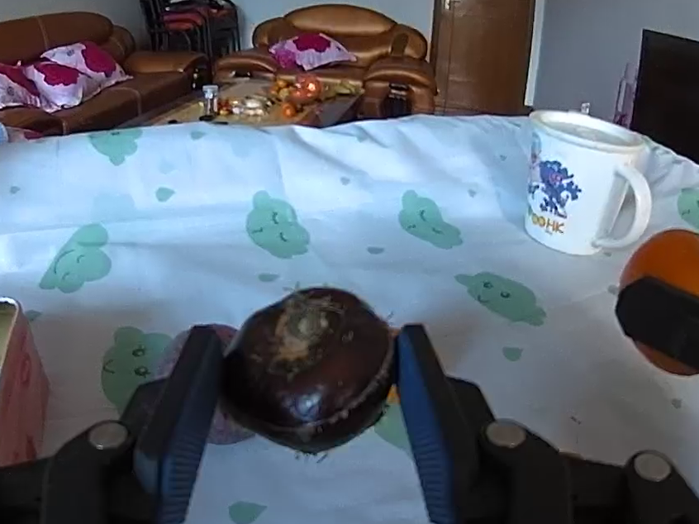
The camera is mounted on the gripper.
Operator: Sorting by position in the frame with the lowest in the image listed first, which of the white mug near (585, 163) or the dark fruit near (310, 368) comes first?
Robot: The dark fruit
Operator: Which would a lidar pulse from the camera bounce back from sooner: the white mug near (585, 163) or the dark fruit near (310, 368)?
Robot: The dark fruit
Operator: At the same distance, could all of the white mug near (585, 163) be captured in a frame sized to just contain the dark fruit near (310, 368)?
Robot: No
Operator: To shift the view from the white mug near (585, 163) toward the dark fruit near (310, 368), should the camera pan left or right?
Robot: Left
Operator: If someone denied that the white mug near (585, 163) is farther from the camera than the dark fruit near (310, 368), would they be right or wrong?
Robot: Wrong
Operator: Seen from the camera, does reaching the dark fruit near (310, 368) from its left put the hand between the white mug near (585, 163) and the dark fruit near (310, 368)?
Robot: No
